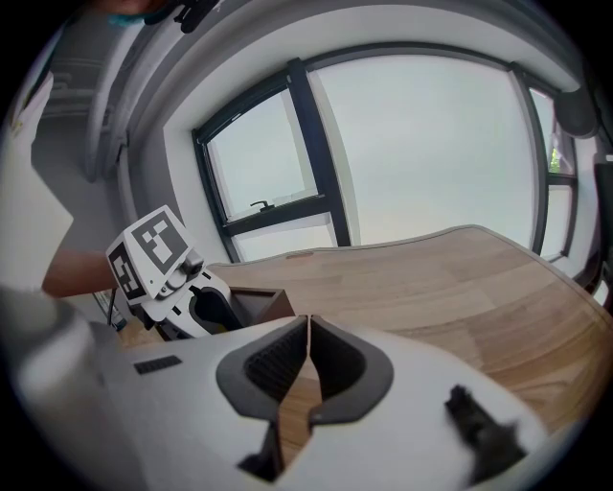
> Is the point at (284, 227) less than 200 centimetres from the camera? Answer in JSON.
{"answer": true}
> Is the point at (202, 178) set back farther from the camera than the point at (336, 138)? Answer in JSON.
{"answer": true}
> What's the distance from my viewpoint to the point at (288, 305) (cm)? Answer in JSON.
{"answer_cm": 17.4}
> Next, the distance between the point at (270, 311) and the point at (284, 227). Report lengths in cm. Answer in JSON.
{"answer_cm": 86.8}
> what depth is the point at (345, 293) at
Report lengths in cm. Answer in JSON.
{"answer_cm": 27.5}
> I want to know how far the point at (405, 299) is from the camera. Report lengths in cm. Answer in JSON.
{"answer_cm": 21.0}
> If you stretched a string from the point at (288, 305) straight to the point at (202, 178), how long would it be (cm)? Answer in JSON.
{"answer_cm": 125.8}
